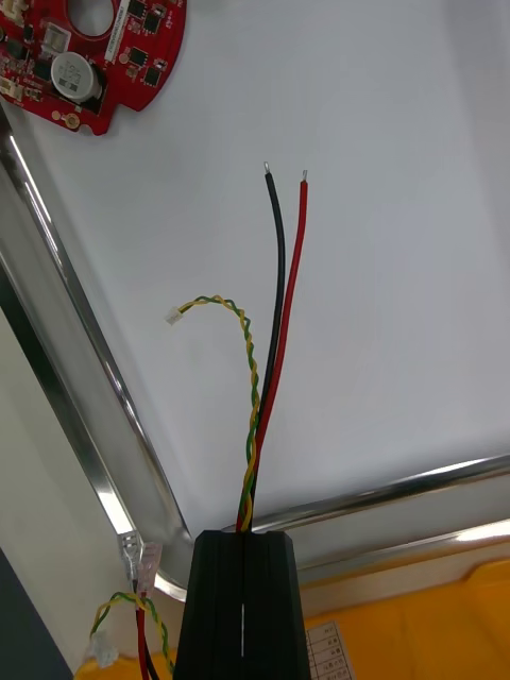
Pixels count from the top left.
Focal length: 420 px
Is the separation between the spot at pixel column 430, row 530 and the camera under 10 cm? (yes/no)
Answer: no
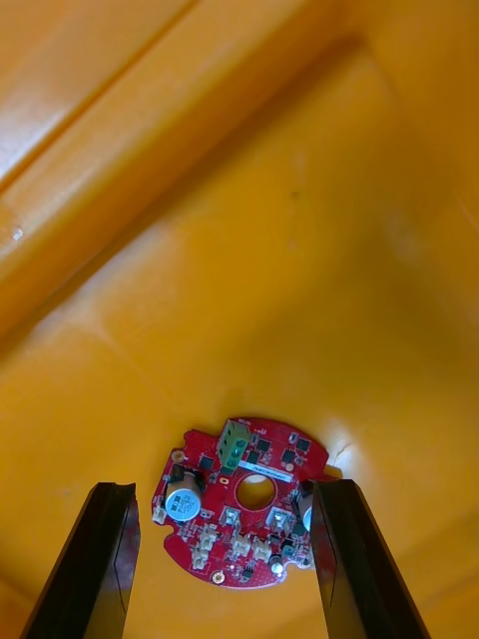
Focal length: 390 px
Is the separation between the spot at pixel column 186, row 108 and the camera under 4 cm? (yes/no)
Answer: no
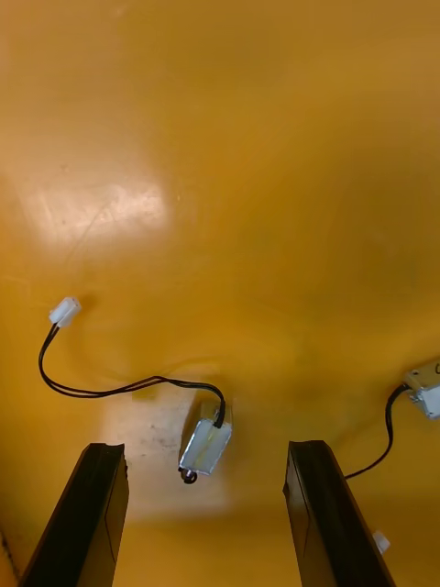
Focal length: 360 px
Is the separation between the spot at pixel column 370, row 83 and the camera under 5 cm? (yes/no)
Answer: no
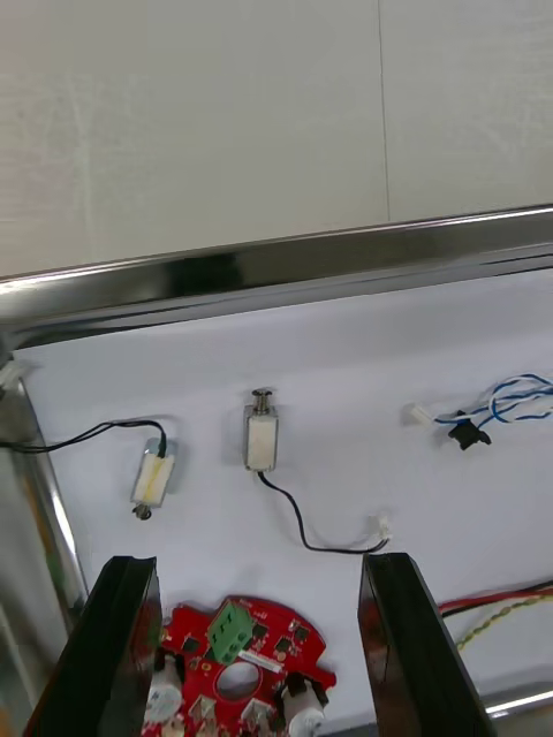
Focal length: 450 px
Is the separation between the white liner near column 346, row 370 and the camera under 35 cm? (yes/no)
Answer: yes
